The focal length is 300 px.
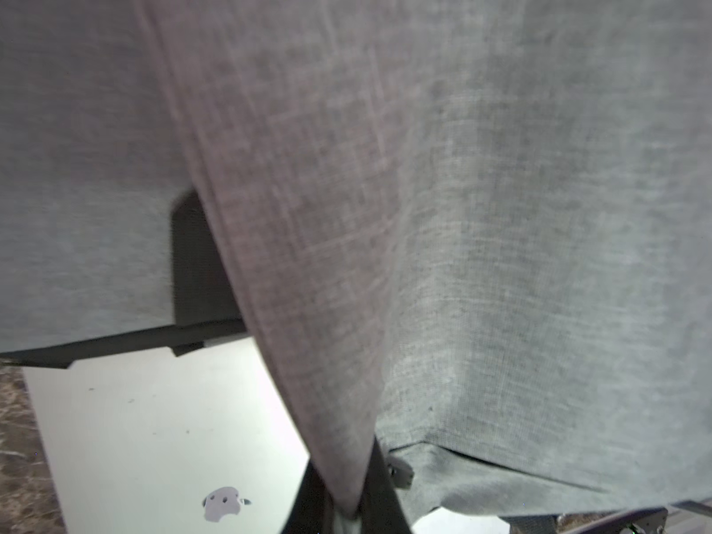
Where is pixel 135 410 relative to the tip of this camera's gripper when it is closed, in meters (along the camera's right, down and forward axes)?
(-0.155, 0.046, 0.113)

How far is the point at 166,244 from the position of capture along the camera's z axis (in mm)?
149

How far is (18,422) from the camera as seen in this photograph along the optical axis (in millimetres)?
198

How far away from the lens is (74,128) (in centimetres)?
12.9

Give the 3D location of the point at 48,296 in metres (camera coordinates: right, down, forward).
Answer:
(-0.146, 0.013, 0.137)

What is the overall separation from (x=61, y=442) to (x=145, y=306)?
0.139 metres

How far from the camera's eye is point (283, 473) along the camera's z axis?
0.846 feet

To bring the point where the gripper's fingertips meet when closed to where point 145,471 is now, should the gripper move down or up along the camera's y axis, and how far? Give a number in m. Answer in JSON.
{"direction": "down", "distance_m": 0.095}

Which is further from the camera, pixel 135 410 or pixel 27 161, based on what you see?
pixel 135 410

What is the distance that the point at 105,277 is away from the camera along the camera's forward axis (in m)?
0.143

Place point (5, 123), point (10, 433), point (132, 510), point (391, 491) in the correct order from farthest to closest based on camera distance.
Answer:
1. point (132, 510)
2. point (10, 433)
3. point (5, 123)
4. point (391, 491)

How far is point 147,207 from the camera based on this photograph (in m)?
0.142

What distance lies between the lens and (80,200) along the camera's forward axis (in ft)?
0.438

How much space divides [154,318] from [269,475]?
17.4 cm

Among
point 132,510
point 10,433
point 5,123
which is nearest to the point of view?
point 5,123

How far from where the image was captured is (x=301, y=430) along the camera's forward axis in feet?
0.253

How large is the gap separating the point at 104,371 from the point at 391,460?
0.645 feet

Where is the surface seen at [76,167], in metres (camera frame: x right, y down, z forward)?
(-0.127, -0.042, 0.131)

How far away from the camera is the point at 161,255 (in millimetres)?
149

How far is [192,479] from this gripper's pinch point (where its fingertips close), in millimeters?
216

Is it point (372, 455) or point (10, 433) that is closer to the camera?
point (372, 455)

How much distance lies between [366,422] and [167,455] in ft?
0.738

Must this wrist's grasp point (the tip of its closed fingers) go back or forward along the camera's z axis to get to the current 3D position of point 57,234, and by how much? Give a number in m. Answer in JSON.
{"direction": "forward", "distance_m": 0.038}

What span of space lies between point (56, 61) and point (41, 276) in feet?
0.293

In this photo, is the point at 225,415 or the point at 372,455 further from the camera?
the point at 225,415

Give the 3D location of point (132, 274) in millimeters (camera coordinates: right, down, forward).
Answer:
(-113, 3, 147)

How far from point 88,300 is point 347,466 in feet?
0.494
